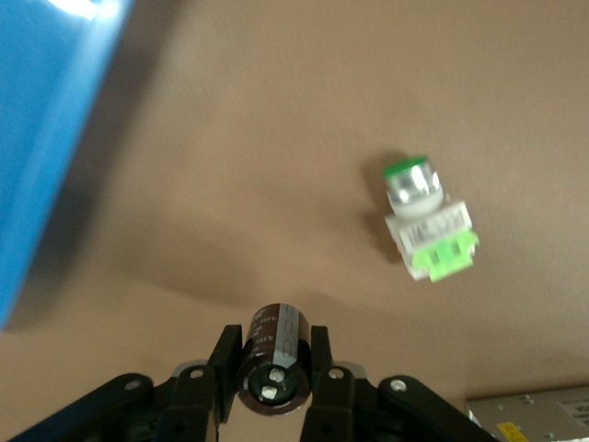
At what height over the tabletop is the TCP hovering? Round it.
6 cm
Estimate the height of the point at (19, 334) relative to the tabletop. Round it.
0 cm
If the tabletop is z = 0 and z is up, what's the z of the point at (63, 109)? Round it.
3 cm
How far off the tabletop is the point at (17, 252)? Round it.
3 cm
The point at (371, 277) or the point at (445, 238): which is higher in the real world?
the point at (445, 238)
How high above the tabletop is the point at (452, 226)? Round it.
3 cm
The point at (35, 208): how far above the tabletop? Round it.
3 cm
